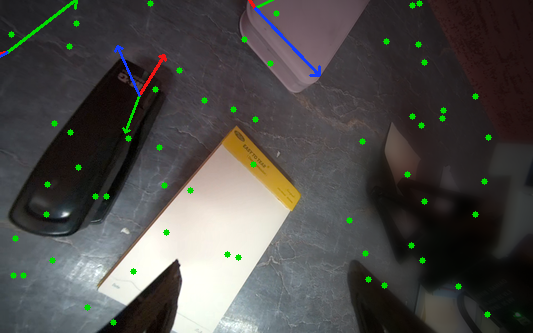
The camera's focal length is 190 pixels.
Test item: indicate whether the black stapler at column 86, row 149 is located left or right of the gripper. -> left
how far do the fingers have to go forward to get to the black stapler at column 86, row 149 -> 1.2 in
